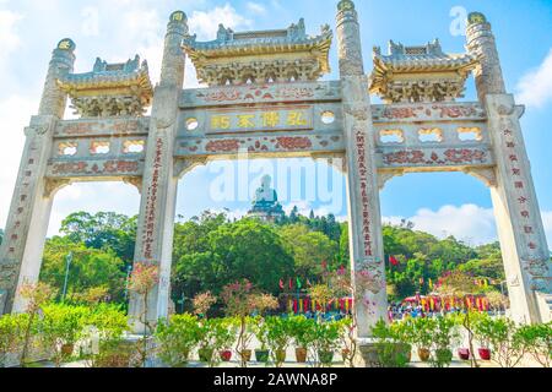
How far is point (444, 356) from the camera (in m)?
6.887
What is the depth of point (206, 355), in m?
6.820
